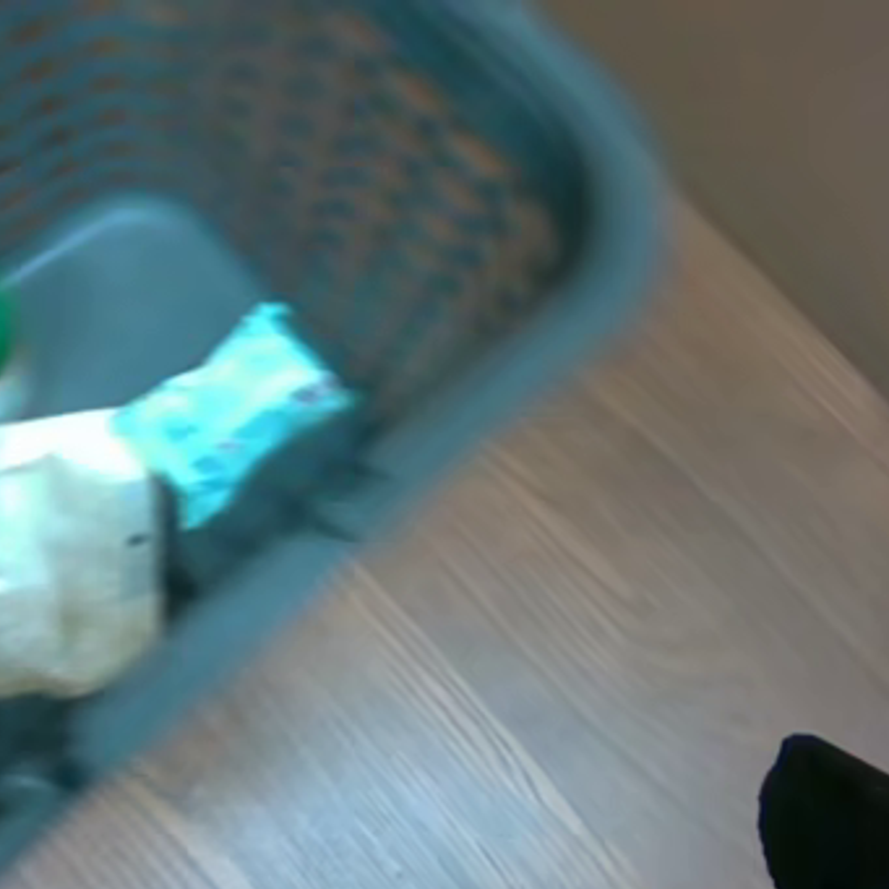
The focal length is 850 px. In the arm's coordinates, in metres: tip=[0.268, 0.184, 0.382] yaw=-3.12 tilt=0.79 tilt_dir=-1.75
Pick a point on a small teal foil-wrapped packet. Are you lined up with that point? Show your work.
Small teal foil-wrapped packet: at (207, 426)
Going straight down, the gripper lands at: (211, 751)
Gap right in the picture ≈ -0.014 m
Gap up in the picture ≈ 0.165 m
Picture right, in the arm's axes = (cos(yaw), sin(yaw)) = (cos(-3.12), sin(-3.12)) = (-1.000, -0.022)
Picture up, in the arm's axes = (-sin(yaw), cos(yaw)) = (0.022, -1.000)
Move = gap right × picture right + gap up × picture up = -0.014 × (-1.000, -0.022) + 0.165 × (0.022, -1.000) = (0.018, -0.165) m
Target = tip + move = (0.268, 0.184) + (0.018, -0.165) = (0.286, 0.019) m
Distance to move = √(0.018² + (-0.165)²) = 0.166 m
Lined up (within 0.02 m)? 0.166 ≥ 0.02, so no
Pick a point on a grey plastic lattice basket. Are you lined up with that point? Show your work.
Grey plastic lattice basket: at (368, 160)
Going straight down, the gripper lands at: (211, 751)
Gap right in the picture ≈ 0.044 m
Gap up in the picture ≈ 0.241 m
Picture right, in the arm's axes = (cos(yaw), sin(yaw)) = (cos(-3.12), sin(-3.12)) = (-1.000, -0.022)
Picture up, in the arm's axes = (-sin(yaw), cos(yaw)) = (0.022, -1.000)
Move = gap right × picture right + gap up × picture up = 0.044 × (-1.000, -0.022) + 0.241 × (0.022, -1.000) = (-0.039, -0.242) m
Target = tip + move = (0.268, 0.184) + (-0.039, -0.242) = (0.229, -0.058) m
Distance to move = √((-0.039)² + (-0.242)²) = 0.245 m
Lined up (within 0.02 m)? 0.245 ≥ 0.02, so no
